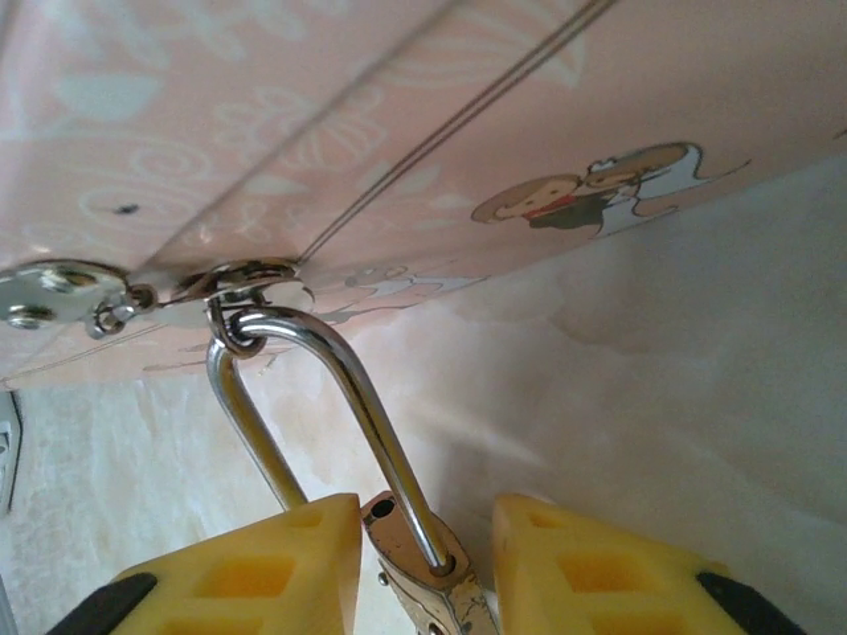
How much up-down offset separates the small brass padlock at (x=421, y=588) from the TCP's approach line in the tool frame?

down: 1.3 centimetres

Distance from the end of the fingers to the pink tin at (x=399, y=119), please.
1) 7.2 centimetres
2) 3.6 centimetres
3) 1.8 centimetres

1

How far left or right should I steer the arm to line up with the small brass padlock at (x=421, y=588)?

left: 0.1 centimetres

